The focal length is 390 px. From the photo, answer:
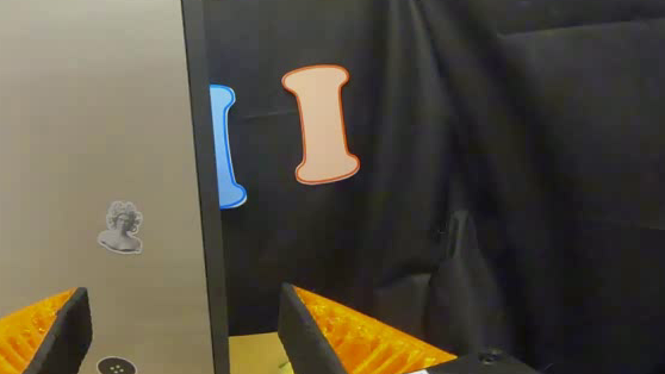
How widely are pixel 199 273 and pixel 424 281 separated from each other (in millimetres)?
704

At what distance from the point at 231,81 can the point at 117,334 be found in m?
0.628

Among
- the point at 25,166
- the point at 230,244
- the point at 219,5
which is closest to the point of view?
the point at 25,166

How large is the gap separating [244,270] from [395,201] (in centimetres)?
39.6

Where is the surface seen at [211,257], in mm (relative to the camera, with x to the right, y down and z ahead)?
(-103, 74, 326)

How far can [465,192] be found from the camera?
840mm

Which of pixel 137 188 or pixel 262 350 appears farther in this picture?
pixel 262 350

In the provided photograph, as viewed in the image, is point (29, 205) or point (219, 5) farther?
point (219, 5)

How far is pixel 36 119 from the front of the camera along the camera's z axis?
0.239m

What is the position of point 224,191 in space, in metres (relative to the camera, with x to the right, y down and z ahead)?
(-0.228, 0.012, 0.794)

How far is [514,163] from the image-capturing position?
695 mm

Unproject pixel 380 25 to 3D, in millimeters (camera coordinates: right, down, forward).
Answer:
(147, -433, 875)

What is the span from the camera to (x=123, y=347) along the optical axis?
0.325 metres

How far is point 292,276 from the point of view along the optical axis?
92.7 centimetres

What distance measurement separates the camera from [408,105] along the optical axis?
883mm

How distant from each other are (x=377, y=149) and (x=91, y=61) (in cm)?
73.6

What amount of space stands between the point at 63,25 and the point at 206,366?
41.1cm

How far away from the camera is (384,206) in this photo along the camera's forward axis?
36.64 inches

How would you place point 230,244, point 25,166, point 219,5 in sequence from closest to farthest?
1. point 25,166
2. point 219,5
3. point 230,244

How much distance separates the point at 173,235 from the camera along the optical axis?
0.308 meters

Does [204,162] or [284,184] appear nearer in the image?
[204,162]

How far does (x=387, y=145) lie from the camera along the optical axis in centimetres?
90.5

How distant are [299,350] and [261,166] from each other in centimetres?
73.0
